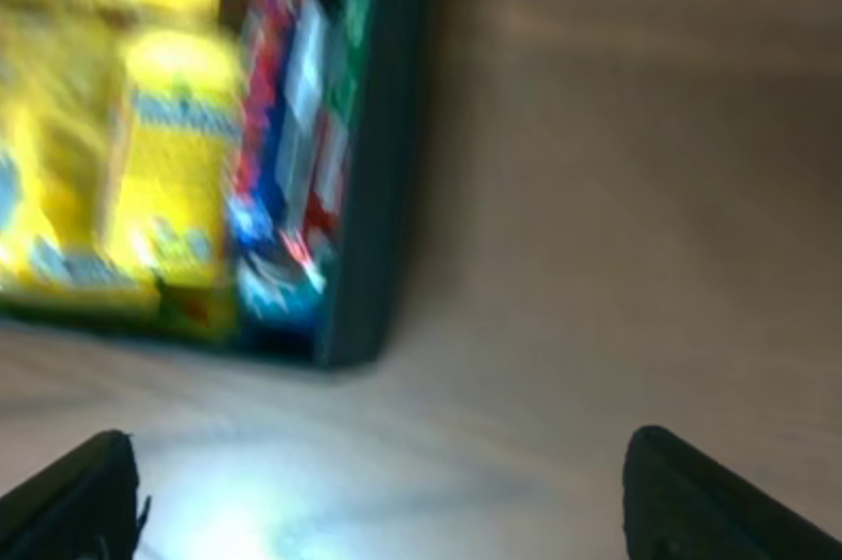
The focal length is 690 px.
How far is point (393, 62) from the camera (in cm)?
25.8
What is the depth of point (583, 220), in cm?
28.8
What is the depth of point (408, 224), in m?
0.304
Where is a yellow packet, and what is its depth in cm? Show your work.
Location: (180, 113)
Edge pixels: (161, 278), (187, 30)
Apparent size = √((187 - 161)² + (278 - 30)²) = 249 px
True size ≈ 9.2 cm
Distance from the camera = focal length × true size / apparent size = 690 × 9.2 / 249 = 25.5 cm
